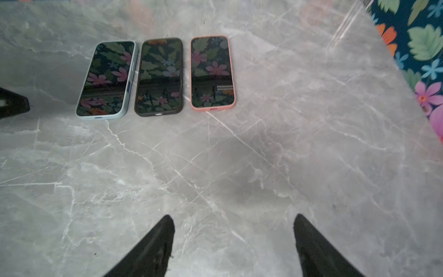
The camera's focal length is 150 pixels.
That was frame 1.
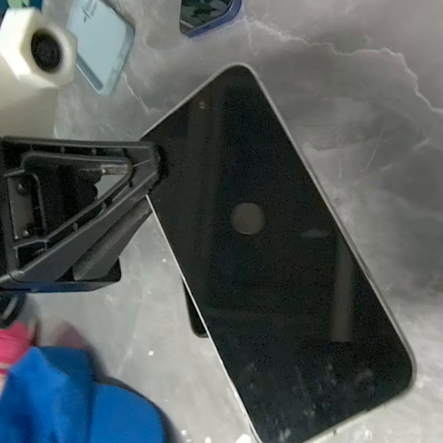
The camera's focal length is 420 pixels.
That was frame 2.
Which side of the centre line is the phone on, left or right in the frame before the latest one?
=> left
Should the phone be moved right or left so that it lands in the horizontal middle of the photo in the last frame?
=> left
